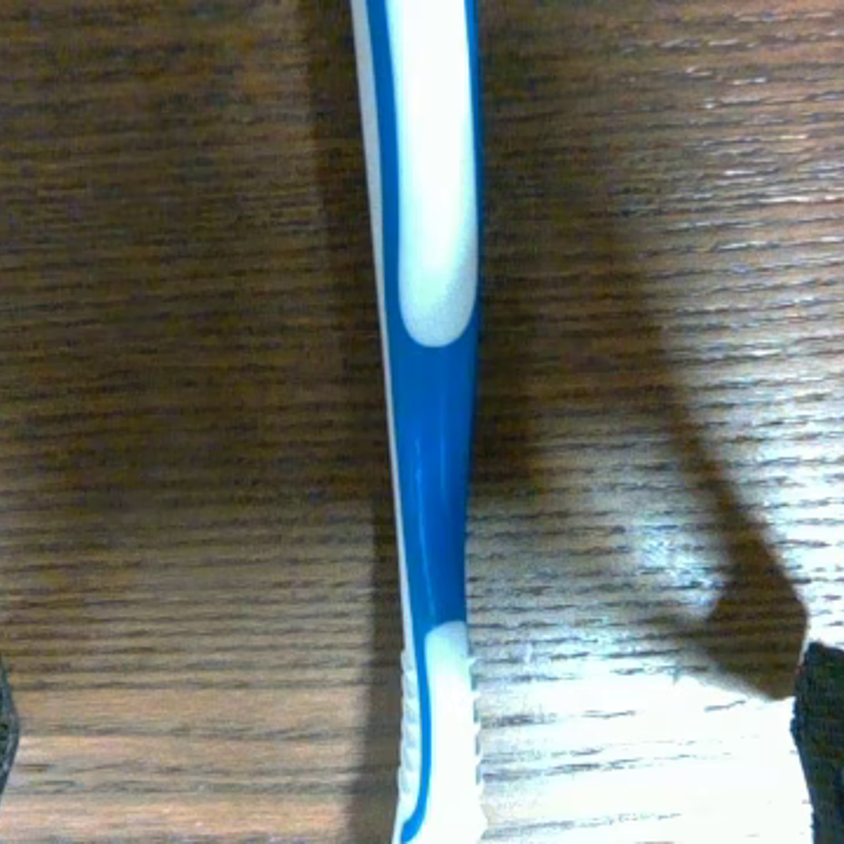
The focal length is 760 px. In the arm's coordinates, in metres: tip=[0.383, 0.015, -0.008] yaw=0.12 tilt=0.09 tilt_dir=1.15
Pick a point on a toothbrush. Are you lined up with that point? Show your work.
Toothbrush: at (413, 33)
Where the gripper would land: (374, 680)
Gap right in the picture: about 0.003 m
Gap up in the picture: about 0.073 m
Picture right, in the arm's axes = (cos(yaw), sin(yaw)) = (cos(0.12), sin(0.12)) = (0.993, 0.120)
Picture up, in the arm's axes = (-sin(yaw), cos(yaw)) = (-0.120, 0.993)
Move = gap right * picture right + gap up * picture up = 0.003 * (0.993, 0.120) + 0.073 * (-0.120, 0.993) = (-0.006, 0.073) m
New position = tip + move = (0.383, 0.015) + (-0.006, 0.073) = (0.377, 0.088) m
Length of the move = sqrt((-0.006)^2 + 0.073^2) = 0.073 m
Lined up (within 0.02 m)? 0.073 >= 0.02, so no
